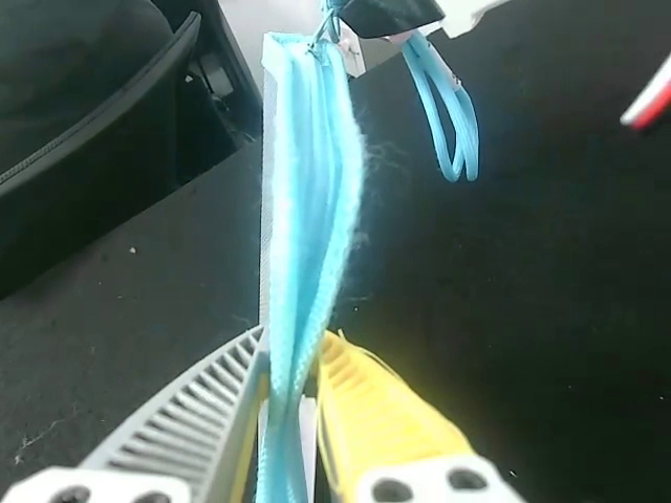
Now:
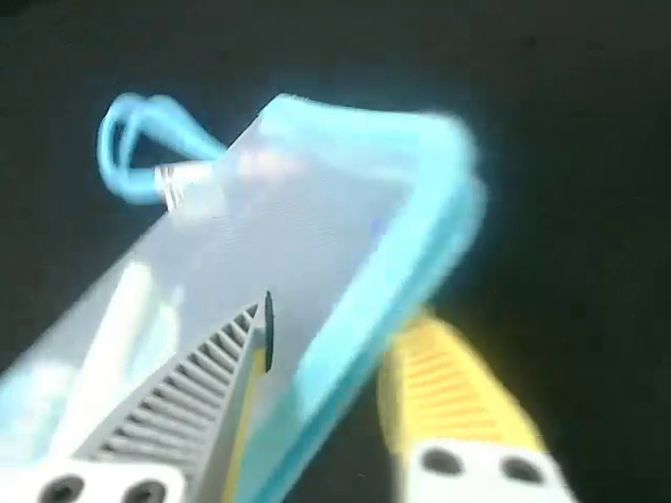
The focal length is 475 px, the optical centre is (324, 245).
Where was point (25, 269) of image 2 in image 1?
[202, 304]
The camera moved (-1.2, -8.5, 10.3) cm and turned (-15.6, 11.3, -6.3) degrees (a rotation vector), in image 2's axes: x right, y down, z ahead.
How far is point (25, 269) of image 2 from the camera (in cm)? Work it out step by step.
In image 1: (202, 304)
Lens distortion: small
With the camera's turn undone = (202, 304) rotated by (15.6, -11.3, 6.3) degrees = (95, 153)
Disparity in y = 153 - 269 = -116 px
Pixels from centre = 153 - 245 = -92 px
Depth = (focal length · move down - pixels from centre · move ahead) / disparity = (475 · (-8.5) - (-92) · 10.3) / (-116) = (-4037.5 - (-947.6)) / (-116) = -3089.9 / (-116) = 26.6 cm
